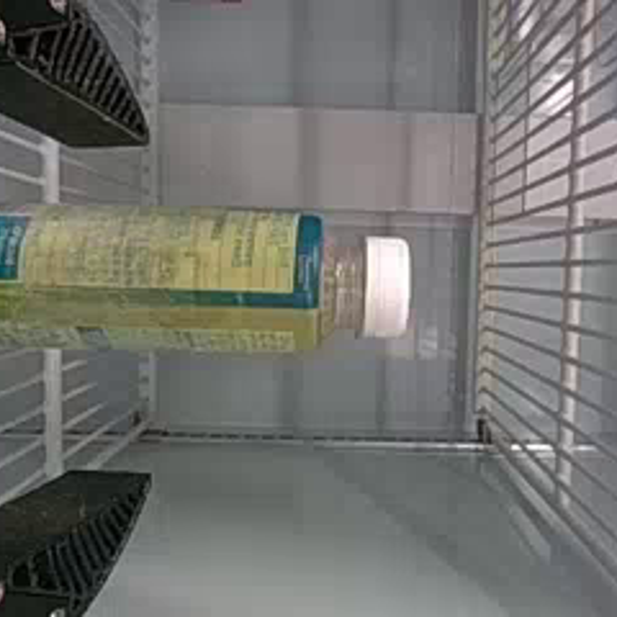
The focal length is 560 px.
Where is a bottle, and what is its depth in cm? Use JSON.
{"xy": [73, 276], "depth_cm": 19.6}
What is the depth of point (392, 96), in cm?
47.8
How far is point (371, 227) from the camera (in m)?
0.484
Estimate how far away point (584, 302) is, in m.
0.495
